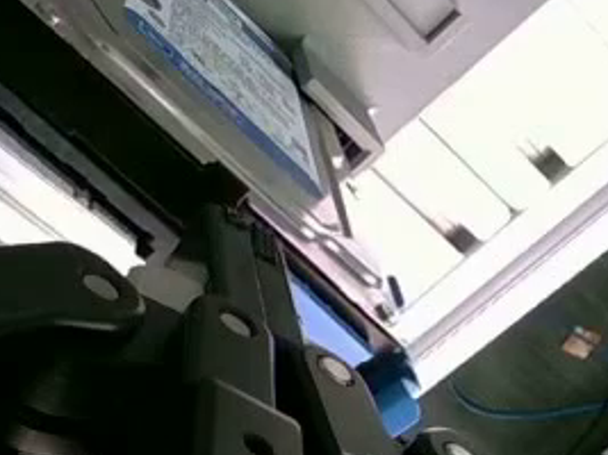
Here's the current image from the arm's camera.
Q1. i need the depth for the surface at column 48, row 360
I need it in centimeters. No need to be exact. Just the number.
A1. 10

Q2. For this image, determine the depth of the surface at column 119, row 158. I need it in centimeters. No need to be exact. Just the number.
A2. 16

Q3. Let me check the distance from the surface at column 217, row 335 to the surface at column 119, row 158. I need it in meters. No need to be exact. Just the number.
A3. 0.05

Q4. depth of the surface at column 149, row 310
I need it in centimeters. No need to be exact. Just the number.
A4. 12

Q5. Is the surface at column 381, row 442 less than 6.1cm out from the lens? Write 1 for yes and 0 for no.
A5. 0

